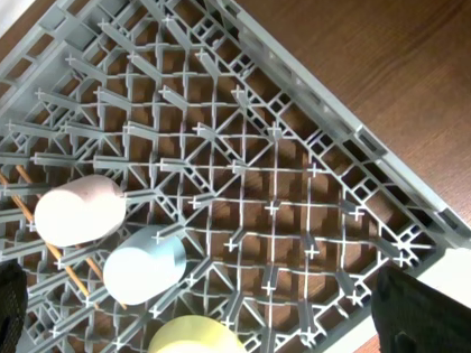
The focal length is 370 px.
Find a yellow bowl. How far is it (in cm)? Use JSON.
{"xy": [192, 335], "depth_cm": 36.5}
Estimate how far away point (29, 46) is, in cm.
42.0
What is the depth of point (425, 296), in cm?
7.5
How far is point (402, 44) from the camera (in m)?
0.41
